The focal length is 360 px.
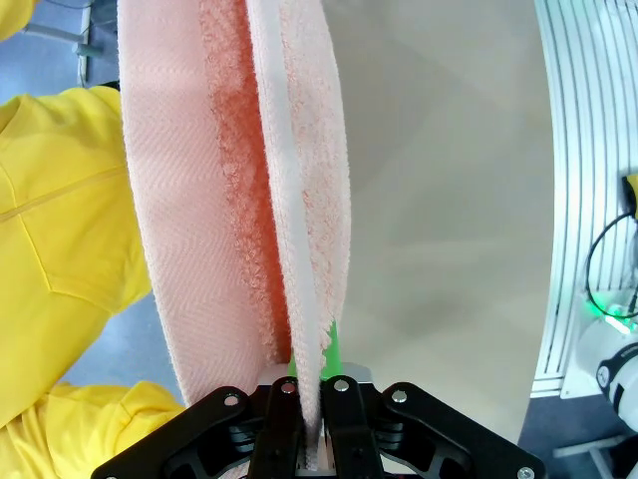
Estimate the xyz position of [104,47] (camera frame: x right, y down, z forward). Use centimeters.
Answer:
(-114.4, -105.5, 148.9)

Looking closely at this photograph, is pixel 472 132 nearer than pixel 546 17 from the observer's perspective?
Yes

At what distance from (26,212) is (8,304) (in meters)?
0.115

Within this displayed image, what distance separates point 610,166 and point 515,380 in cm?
42.8

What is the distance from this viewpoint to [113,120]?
1.569 ft

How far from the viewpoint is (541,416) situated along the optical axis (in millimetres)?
1456

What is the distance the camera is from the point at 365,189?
479 millimetres

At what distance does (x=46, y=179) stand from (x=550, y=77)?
2.628 feet

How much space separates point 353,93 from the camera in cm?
45.5

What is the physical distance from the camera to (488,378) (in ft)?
1.629

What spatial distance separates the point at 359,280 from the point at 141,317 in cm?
161.4

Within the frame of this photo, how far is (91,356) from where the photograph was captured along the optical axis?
1.923 meters

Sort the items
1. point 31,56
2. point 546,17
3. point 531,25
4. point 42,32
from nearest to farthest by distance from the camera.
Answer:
point 531,25 → point 546,17 → point 42,32 → point 31,56

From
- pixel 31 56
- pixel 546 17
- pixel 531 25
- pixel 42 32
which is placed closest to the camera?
pixel 531 25

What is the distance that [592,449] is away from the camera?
1377 mm

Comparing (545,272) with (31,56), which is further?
(31,56)

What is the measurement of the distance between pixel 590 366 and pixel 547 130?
456 millimetres

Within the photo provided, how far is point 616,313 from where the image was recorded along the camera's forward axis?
1.722ft

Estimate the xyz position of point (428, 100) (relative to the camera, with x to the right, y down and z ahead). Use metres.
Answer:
(0.144, -0.190, 0.435)

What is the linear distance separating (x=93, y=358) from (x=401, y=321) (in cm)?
218.9

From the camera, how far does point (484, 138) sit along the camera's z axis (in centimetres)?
42.8

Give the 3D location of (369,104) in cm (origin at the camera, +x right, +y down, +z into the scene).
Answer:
(6.8, -18.7, 45.3)

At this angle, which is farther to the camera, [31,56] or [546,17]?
[31,56]
